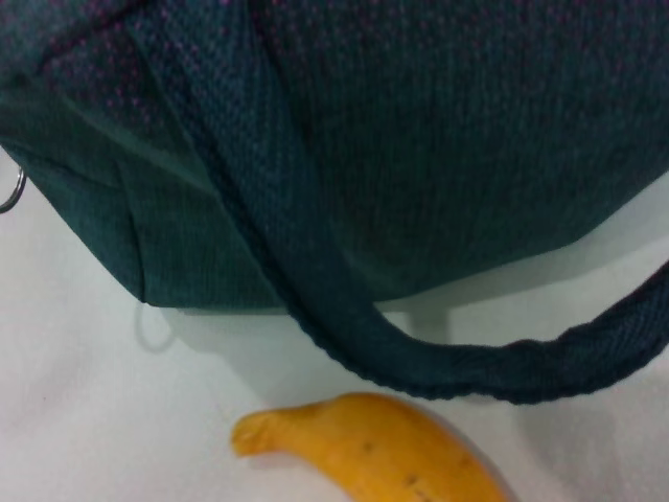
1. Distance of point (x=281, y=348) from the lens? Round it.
25 centimetres.
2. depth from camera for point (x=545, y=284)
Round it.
26 centimetres.
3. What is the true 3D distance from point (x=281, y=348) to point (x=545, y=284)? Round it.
11 centimetres.
